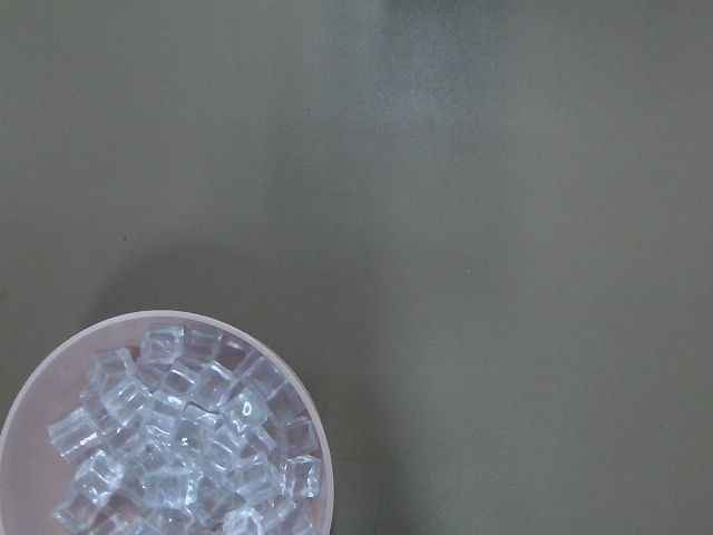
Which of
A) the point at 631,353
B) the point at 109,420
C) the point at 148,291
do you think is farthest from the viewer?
the point at 148,291

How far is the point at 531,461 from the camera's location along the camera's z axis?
37.1 cm

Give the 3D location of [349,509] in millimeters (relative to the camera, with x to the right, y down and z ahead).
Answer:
(-6, 180, 379)

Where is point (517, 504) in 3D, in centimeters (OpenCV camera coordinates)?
(11.5, 17.2, 37.0)

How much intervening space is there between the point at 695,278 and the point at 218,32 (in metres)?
0.40

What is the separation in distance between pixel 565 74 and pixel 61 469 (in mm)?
446

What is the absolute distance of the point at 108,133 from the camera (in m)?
0.41

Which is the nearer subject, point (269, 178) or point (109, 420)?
point (109, 420)

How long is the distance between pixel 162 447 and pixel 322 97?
0.896 ft

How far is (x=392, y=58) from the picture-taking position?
39.5 cm

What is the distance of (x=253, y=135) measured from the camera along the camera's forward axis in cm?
39.9

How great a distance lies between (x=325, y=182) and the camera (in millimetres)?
393

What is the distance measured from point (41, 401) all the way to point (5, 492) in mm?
54

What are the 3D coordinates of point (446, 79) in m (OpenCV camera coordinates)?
(0.067, -0.141, 0.391)

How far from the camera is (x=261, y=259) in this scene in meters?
0.39

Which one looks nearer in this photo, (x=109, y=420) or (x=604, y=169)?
(x=109, y=420)

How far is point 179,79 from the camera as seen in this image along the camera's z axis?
0.41 m

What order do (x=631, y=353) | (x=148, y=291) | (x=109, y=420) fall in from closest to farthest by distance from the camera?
(x=109, y=420), (x=631, y=353), (x=148, y=291)

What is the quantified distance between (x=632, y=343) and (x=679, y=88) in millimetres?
190

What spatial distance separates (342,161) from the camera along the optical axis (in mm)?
393

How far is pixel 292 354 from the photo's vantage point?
0.39 metres

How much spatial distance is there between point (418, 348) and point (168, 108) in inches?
10.57
